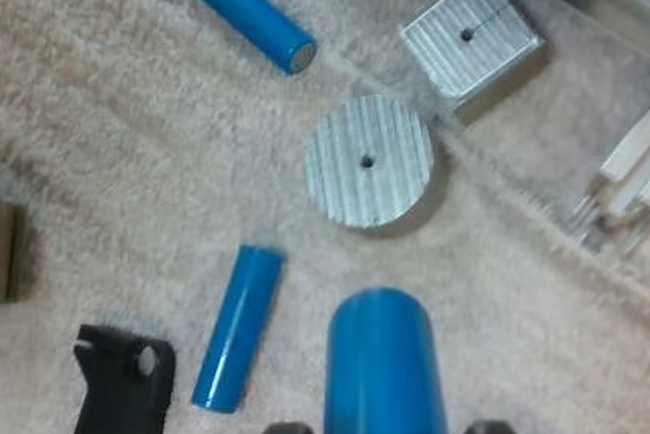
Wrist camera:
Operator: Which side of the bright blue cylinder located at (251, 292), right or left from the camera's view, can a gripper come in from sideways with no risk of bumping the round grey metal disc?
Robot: left
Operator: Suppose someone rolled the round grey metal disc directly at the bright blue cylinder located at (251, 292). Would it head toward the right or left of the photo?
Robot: left
